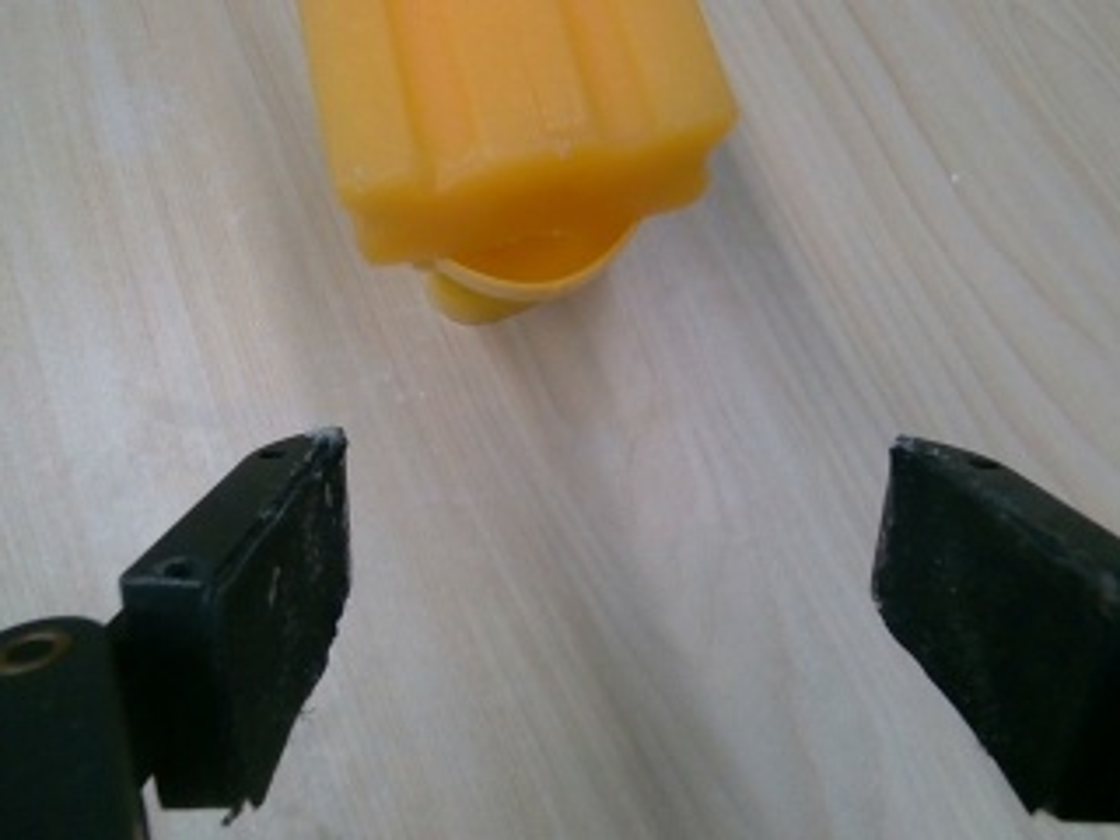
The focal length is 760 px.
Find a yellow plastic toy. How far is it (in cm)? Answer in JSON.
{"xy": [530, 113], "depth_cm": 13.1}
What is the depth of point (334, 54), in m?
0.135
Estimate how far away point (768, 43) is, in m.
0.238
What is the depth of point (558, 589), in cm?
19.2
